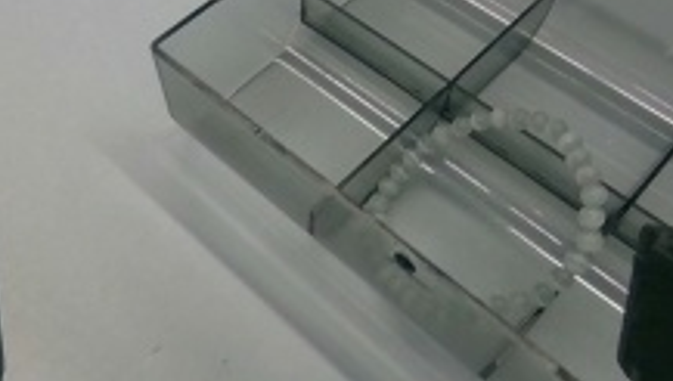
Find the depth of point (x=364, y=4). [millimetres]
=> ~255 mm
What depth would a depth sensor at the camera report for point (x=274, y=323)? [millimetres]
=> ~191 mm
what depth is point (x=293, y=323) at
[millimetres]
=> ~192 mm
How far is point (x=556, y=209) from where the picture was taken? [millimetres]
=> ~213 mm
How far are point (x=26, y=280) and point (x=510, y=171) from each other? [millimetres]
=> ~152 mm
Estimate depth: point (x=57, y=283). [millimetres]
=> ~192 mm
